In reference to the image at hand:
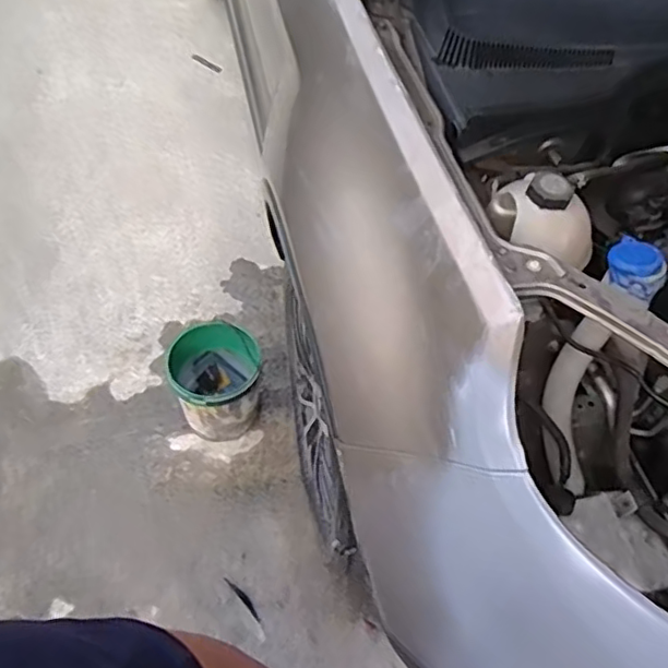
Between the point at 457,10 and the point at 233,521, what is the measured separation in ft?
3.66

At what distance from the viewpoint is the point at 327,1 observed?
96.8 centimetres

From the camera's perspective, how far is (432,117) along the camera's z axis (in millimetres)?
856

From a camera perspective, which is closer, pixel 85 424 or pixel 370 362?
pixel 370 362

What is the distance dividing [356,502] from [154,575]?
2.340ft

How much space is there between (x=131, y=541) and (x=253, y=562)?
0.28m

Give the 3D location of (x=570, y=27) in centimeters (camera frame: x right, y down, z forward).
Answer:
(34.5, -44.7, 93.8)

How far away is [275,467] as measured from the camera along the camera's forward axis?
60.49 inches

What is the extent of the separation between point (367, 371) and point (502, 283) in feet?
0.77

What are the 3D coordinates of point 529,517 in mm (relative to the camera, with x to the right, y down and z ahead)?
(219, 206, 720)

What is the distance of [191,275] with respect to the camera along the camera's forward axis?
6.228 feet

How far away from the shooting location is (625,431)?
0.88 meters

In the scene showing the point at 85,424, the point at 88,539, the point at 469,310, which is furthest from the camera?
the point at 85,424

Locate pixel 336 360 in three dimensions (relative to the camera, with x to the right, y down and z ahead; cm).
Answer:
(0.4, 3.6, 87.8)

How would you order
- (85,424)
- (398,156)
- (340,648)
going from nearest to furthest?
(398,156), (340,648), (85,424)

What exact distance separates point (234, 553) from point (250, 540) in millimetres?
44

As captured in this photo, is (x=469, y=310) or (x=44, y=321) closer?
(x=469, y=310)

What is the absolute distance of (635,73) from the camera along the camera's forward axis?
889 millimetres

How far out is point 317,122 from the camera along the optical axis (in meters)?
0.99

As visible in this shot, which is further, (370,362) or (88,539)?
(88,539)

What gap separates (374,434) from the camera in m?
0.82

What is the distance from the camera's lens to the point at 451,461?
2.409ft

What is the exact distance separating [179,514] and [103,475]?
20.9 centimetres
